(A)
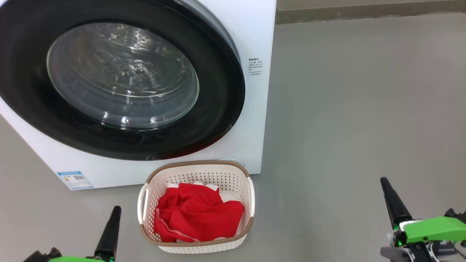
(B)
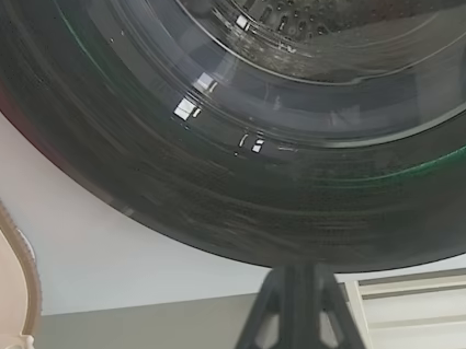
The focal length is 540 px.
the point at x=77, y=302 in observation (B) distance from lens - 0.545 metres
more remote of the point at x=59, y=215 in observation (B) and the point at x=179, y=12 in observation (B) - the point at x=59, y=215 in observation (B)
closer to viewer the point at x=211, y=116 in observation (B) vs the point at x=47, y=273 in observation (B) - the point at x=211, y=116 in observation (B)
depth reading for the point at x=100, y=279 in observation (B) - 0.522 metres
